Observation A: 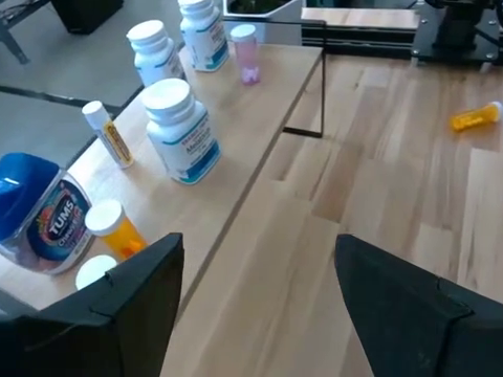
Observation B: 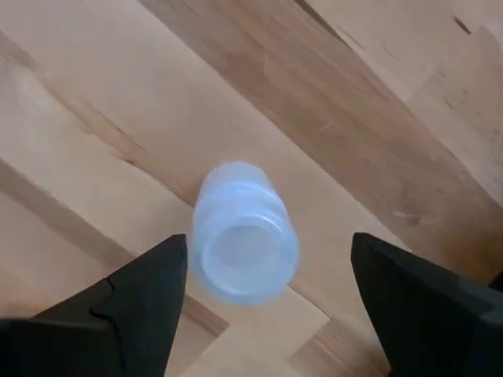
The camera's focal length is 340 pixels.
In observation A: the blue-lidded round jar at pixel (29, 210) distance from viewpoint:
22.7 cm
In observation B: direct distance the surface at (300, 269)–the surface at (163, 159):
8.5 cm
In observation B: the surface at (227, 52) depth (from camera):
13.8 cm
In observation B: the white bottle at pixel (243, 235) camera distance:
9.6 cm
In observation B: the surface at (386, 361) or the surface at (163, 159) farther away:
The surface at (386, 361)
